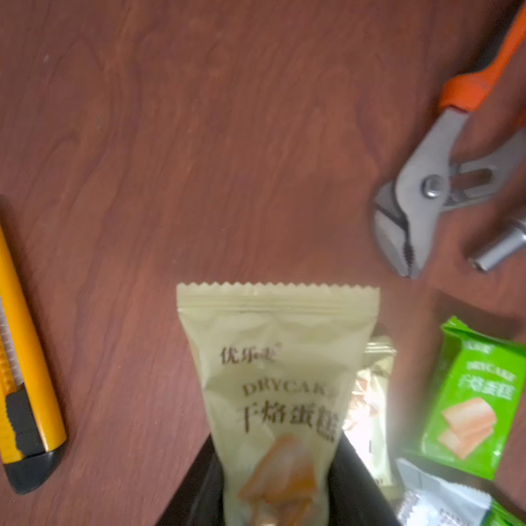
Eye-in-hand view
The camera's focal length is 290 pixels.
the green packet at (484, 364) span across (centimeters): 4
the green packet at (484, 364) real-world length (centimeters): 7
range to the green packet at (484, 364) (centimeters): 15
